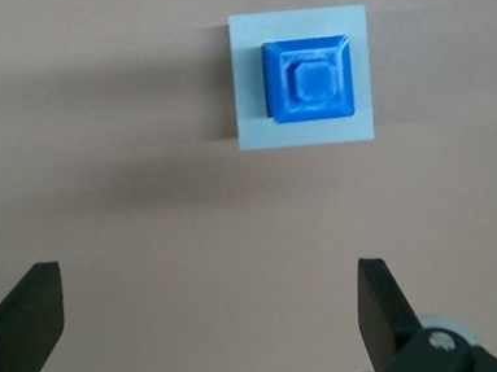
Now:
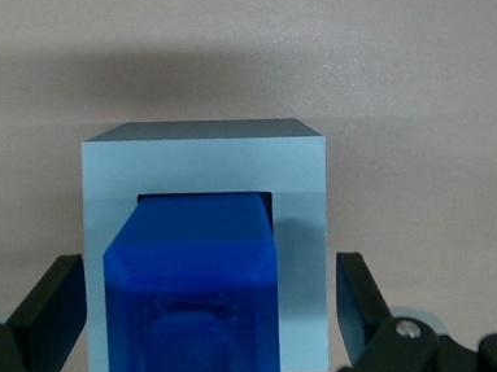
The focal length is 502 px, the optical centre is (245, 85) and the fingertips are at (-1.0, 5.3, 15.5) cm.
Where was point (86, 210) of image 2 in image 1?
[233, 50]
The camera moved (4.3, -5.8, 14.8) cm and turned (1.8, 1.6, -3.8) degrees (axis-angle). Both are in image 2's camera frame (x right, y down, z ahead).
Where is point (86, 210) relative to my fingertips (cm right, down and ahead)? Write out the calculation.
Same point in image 1: (233, 50)
Lens distortion: small
With the camera's turn undone = (233, 50) rotated by (-1.8, -1.6, 3.8) degrees = (221, 65)
Parallax in y = 65 - 210 = -145 px
Pixels from centre = 65 - 85 = -20 px
Depth = (focal length * move down - pixels from centre * move ahead) / parallax = (502 * (-5.8) - (-20) * 14.8) / (-145) = (-2911.6 - (-296)) / (-145) = -2615.6 / (-145) = 18.0 cm
Right of the camera = (x - centre x) * depth / focal length = (86 - 245) * 18.0 / 502 = -5.7 cm
Down from the camera = (y - centre y) * depth / focal length = (210 - 85) * 18.0 / 502 = 4.5 cm
From the fingertips = (right, down, depth) - fingertips = (-5.7, 4.5, 18.0) - (-1.0, 5.3, 15.5) = (-4.7, -0.8, 2.5) cm
Would closing now pinch that exact spot? no
